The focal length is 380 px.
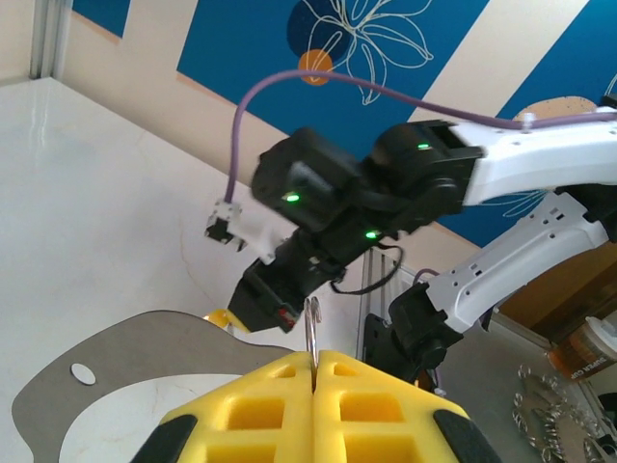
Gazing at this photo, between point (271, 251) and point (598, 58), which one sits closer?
point (271, 251)

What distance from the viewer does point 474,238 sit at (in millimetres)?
772

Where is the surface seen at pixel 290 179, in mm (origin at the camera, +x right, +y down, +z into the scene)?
(-13, -37, 277)

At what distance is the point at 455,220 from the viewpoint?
0.758 metres

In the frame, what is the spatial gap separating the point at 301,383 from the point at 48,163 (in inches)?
24.51

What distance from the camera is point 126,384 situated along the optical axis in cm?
37.5

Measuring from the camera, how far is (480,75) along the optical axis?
62.7 centimetres

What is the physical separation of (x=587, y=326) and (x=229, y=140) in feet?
2.704

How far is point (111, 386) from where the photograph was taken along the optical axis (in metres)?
0.366

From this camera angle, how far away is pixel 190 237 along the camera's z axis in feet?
1.889

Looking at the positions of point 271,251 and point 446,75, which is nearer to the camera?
point 271,251

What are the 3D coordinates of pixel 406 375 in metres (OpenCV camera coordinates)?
(0.132, 0.196, 0.512)

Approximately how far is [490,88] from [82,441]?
72.4 centimetres

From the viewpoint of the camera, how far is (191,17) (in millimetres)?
659

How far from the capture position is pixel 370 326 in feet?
2.017

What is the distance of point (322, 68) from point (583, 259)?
84.8cm

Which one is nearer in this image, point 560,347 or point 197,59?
point 197,59

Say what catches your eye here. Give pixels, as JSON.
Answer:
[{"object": "thin keyring", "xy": [312, 328]}]
